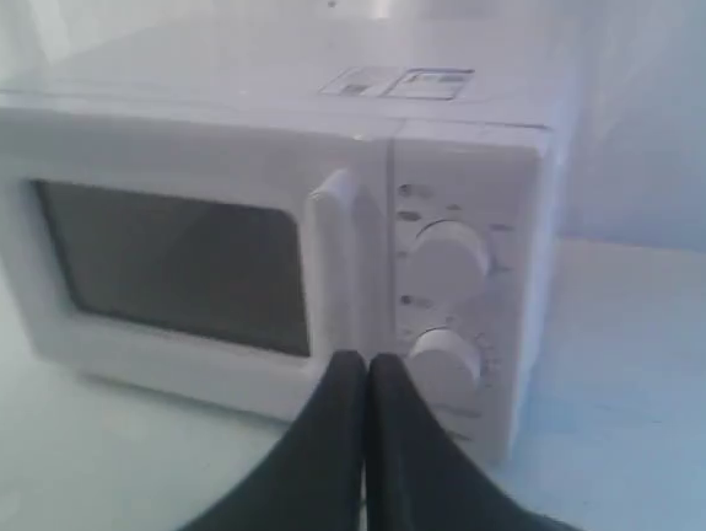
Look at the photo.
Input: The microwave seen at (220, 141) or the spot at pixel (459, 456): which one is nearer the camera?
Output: The spot at pixel (459, 456).
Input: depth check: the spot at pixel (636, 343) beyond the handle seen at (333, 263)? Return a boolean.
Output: True
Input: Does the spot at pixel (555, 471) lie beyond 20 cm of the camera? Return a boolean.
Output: True
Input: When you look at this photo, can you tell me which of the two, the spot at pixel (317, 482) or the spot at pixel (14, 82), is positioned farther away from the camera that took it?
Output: The spot at pixel (14, 82).
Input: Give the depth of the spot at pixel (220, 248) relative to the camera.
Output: Roughly 41.2 cm.
